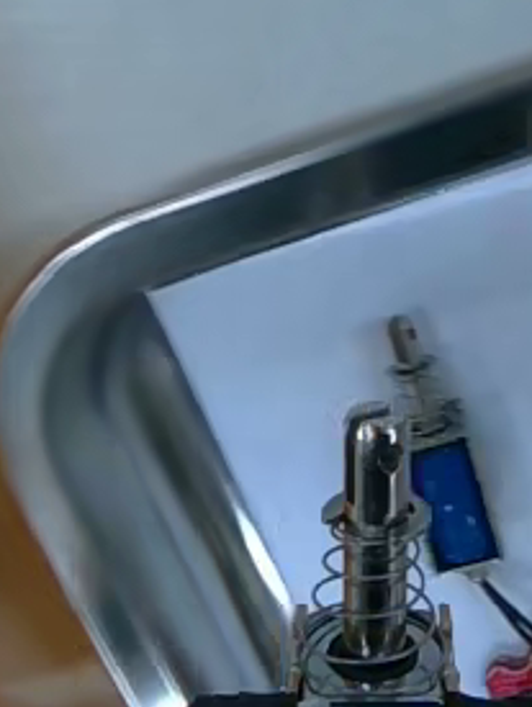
Operator: Say the depth of point [73, 168]. Use m. Tell me briefly.
Robot: The camera is separated from point [73, 168] by 0.184m.
Operator: Is point [235, 29] less than 0.094m away from where the picture was taken?
Robot: No.
Operator: What depth does the camera see point [242, 155] at? Use m. Tell me briefly.
Robot: From the viewpoint of this photo, point [242, 155] is 0.181m away.
Operator: 0.08m: is point [286, 307] farther than that from the camera?
Robot: Yes.
